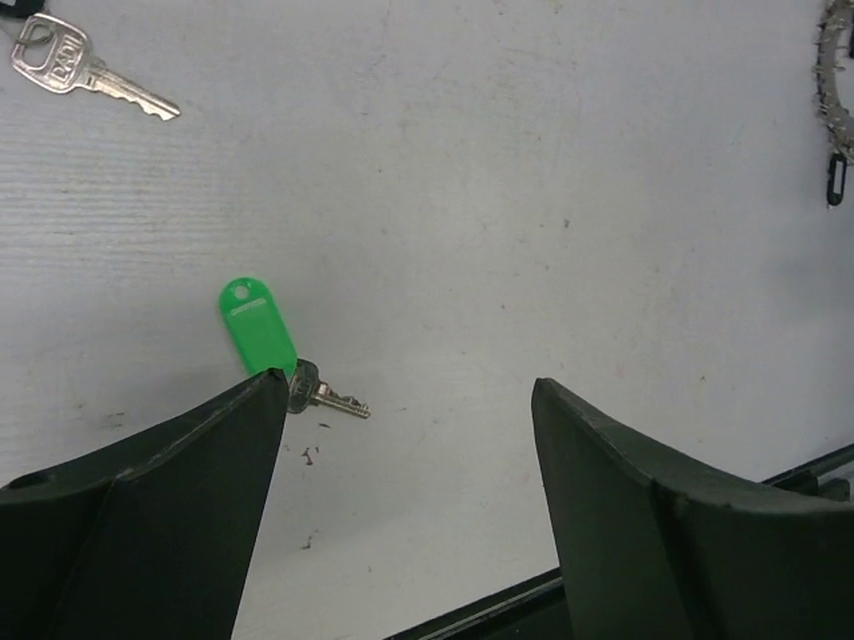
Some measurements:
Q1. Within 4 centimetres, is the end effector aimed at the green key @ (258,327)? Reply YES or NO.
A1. NO.

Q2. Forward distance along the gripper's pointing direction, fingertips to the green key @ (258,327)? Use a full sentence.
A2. Ignoring sideways offset, the green key @ (258,327) is ahead of the fingertips along the tool axis by 6.0 centimetres.

